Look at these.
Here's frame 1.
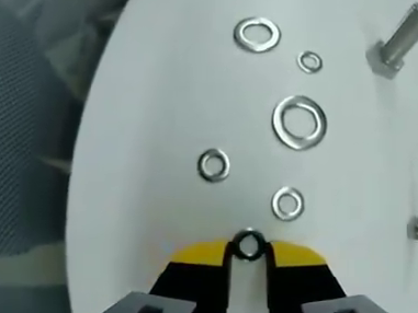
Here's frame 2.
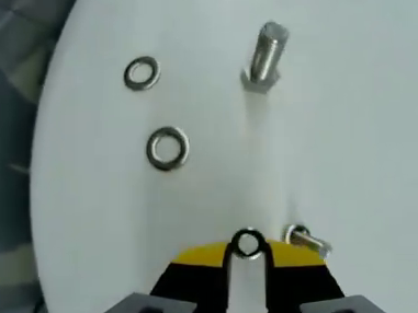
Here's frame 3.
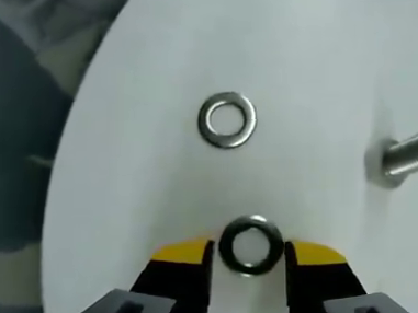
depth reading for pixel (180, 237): 5 inches
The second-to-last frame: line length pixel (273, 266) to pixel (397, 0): 16 inches
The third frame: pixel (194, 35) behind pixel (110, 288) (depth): 1 inch
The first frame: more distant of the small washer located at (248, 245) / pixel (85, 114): Pixel (85, 114)
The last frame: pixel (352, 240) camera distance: 4 inches
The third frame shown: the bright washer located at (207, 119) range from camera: 6 inches
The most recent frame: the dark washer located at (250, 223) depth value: 5 inches
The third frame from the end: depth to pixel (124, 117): 6 inches
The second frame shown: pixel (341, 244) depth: 6 inches
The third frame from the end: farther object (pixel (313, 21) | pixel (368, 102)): Pixel (313, 21)
